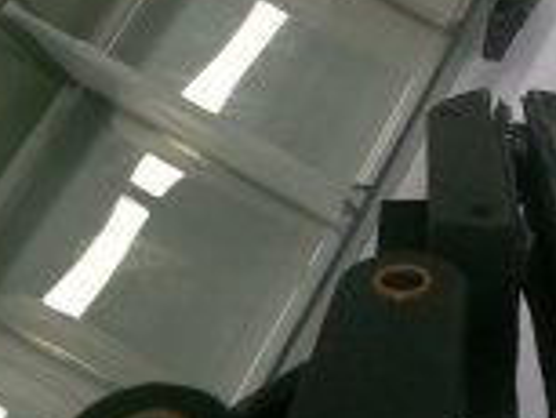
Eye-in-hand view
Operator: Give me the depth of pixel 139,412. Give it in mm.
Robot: Maybe 64 millimeters.
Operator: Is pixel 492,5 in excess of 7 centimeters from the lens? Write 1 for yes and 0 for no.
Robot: 1
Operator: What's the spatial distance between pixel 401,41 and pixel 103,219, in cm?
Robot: It comes to 7.1 centimeters.
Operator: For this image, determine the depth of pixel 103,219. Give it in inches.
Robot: Roughly 6.5 inches from the viewpoint.
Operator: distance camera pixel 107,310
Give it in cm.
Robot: The camera is 16.4 centimeters from pixel 107,310.
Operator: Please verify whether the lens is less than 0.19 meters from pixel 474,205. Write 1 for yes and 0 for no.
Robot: 1
